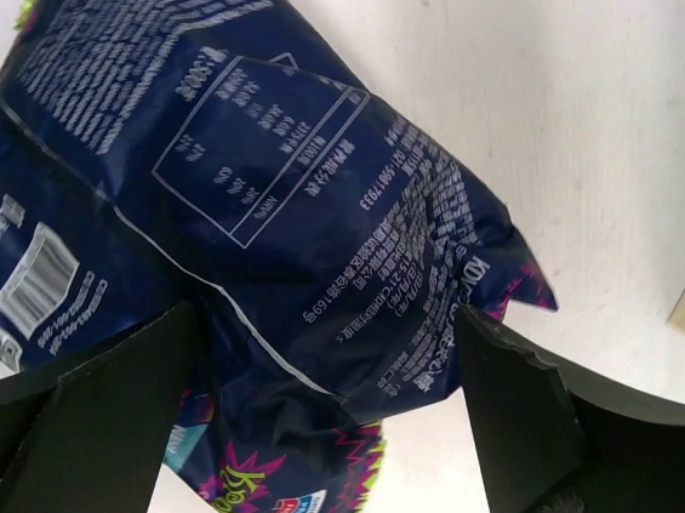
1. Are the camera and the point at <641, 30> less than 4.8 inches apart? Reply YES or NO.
NO
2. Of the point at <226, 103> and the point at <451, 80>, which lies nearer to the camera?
the point at <226, 103>
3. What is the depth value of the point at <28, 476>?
2.7 inches
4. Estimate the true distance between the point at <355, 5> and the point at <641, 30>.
4.8 inches
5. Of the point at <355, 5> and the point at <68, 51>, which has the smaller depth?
the point at <68, 51>
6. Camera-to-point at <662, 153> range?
8.3 inches
